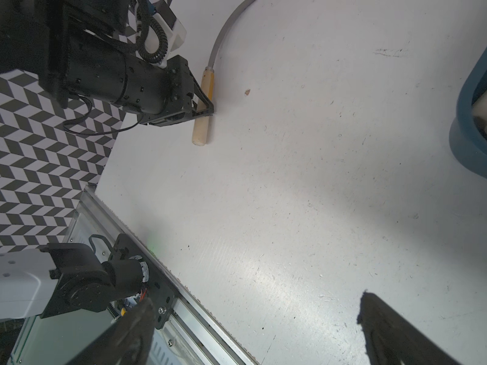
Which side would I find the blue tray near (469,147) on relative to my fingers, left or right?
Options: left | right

right

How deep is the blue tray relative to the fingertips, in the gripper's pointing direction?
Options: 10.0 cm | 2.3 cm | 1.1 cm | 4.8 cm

10.0 cm

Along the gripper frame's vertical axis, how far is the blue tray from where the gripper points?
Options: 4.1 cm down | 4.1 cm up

4.1 cm up

